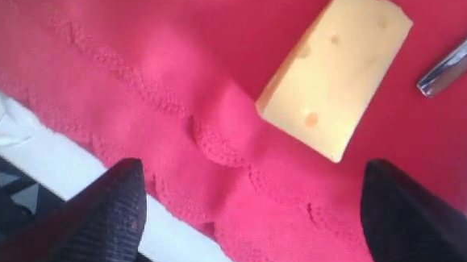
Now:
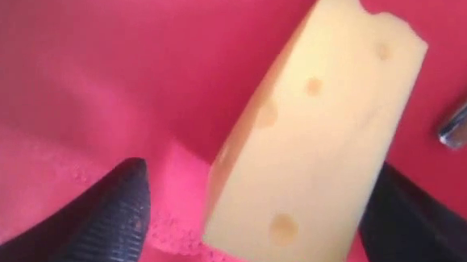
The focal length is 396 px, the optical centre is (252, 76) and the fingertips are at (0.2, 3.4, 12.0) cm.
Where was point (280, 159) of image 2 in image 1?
[311, 78]
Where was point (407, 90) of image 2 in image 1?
[396, 49]
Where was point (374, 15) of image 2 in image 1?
[378, 0]
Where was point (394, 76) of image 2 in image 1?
[387, 39]
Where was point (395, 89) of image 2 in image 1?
[387, 46]
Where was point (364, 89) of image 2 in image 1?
[367, 44]
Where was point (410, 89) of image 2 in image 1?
[398, 49]
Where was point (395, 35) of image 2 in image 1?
[391, 14]
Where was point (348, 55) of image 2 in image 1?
[358, 23]
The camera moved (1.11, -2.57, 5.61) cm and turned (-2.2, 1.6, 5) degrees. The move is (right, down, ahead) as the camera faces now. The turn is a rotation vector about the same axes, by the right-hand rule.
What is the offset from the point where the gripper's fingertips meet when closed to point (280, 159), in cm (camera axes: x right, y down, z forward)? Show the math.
Same point in image 1: (311, 78)
Lens distortion: small
Corrected for the turn = (311, 78) rotated by (2.2, -1.6, -5) degrees = (299, 58)
Parallax in y = 58 − 159 = -101 px
Pixels from centre = 58 − 76 = -18 px
Depth = (focal length × move down − pixels from centre × move ahead) ÷ parallax = (396 × (-2.57) − (-18) × 5.61) ÷ (-101) = (-1017.72 − (-100.98)) ÷ (-101) = -916.74 ÷ (-101) = 9.1 cm
Right of the camera = (x − centre x) × depth ÷ focal length = (280 − 252) × 9.1 ÷ 396 = 0.6 cm
Down from the camera = (y − centre y) × depth ÷ focal length = (159 − 76) × 9.1 ÷ 396 = 1.9 cm
From the fingertips = (right, down, depth) − fingertips = (0.6, 1.9, 9.1) − (0.2, 3.4, 12.0) = (0.4, -1.5, -2.9) cm
Between the fingers? no
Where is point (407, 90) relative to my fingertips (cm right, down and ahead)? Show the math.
Same point in image 1: (396, 49)
Lens distortion: small
Corrected for the turn = (396, 49) rotated by (2.2, -1.6, -5) degrees = (381, 22)
Parallax in y = 22 − 90 = -68 px
Pixels from centre = 22 − 76 = -54 px
Depth = (focal length × move down − pixels from centre × move ahead) ÷ parallax = (396 × (-2.57) − (-54) × 5.61) ÷ (-68) = (-1017.72 − (-302.94)) ÷ (-68) = -714.78 ÷ (-68) = 10.5 cm
Right of the camera = (x − centre x) × depth ÷ focal length = (407 − 252) × 10.5 ÷ 396 = 4.1 cm
Down from the camera = (y − centre y) × depth ÷ focal length = (90 − 76) × 10.5 ÷ 396 = 0.4 cm
From the fingertips = (right, down, depth) − fingertips = (4.1, 0.4, 10.5) − (0.2, 3.4, 12.0) = (3.9, -3.0, -1.5) cm
Between the fingers? no
